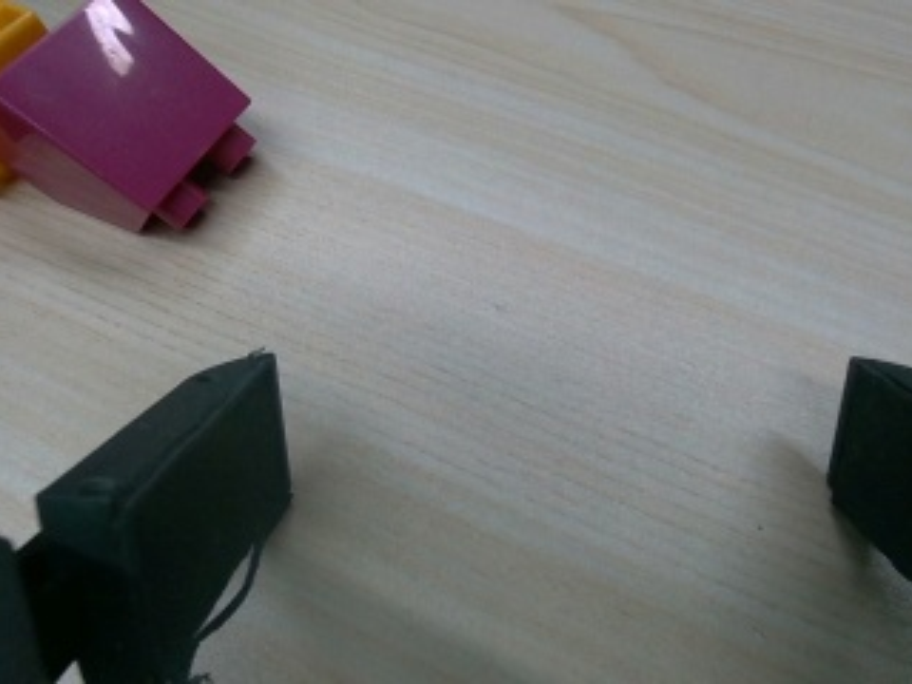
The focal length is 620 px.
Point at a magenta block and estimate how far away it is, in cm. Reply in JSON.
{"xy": [112, 106], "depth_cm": 10.8}
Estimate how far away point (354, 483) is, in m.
0.101
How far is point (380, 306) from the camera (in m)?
0.117
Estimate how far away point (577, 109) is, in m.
0.140
